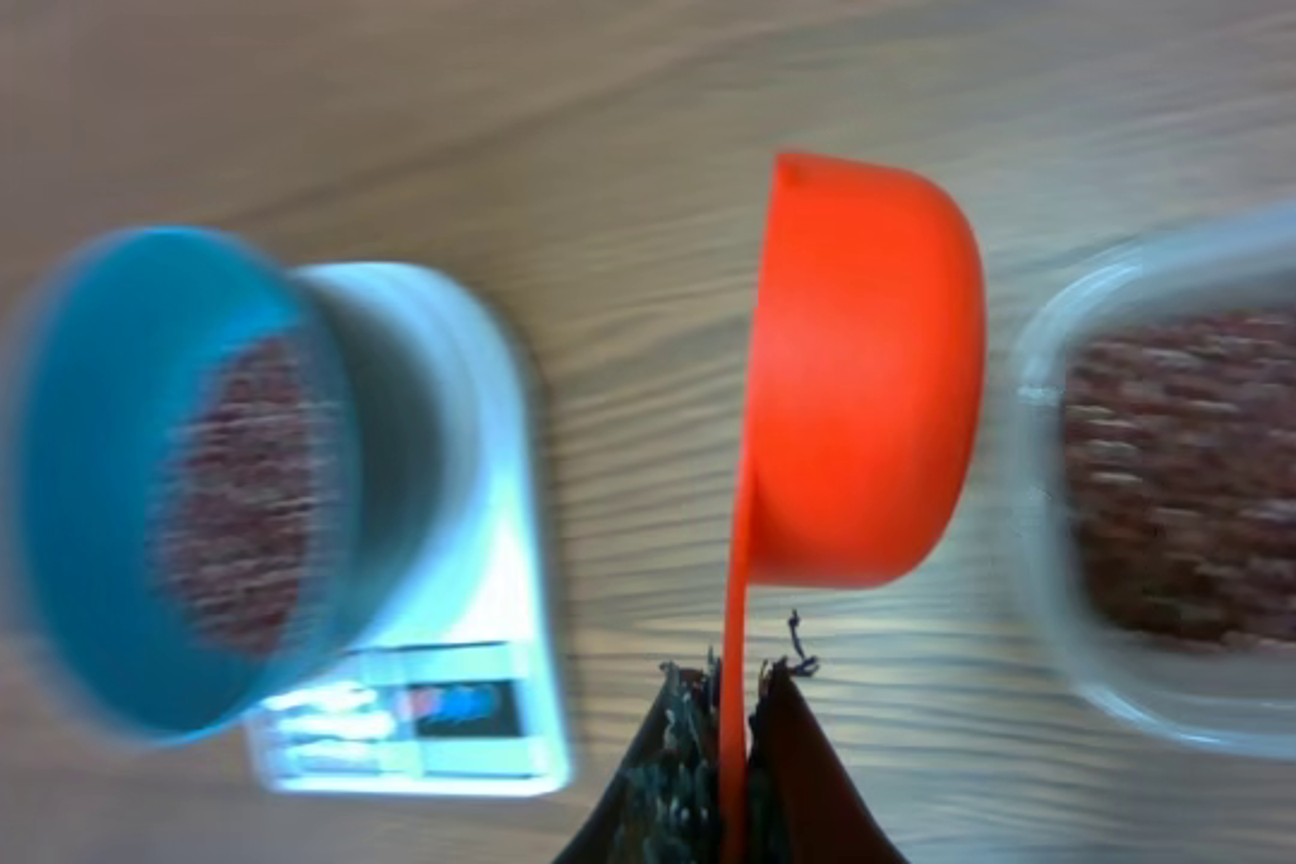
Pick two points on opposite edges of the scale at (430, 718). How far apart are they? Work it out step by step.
Physical size ≈ 21.7 cm
Edge pixels: (408, 793), (419, 268)
Size in the image = √((419 - 408)² + (793 - 268)²) = 525 px
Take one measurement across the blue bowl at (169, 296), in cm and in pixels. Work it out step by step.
Physical size ≈ 16.5 cm
Edge pixels: (183, 229), (183, 740)
Size in the image = 740 - 229 = 511 px
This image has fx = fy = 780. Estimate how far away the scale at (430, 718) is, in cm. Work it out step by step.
Depth = focal length · physical size / size in the image = 780 · 21.7 / 525 = 32.2 cm
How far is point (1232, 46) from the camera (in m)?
0.236
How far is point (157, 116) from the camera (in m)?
0.417
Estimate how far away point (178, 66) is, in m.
0.411
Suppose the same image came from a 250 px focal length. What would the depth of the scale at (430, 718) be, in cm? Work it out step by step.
Depth = focal length · physical size / size in the image = 250 · 21.7 / 525 = 10.3 cm
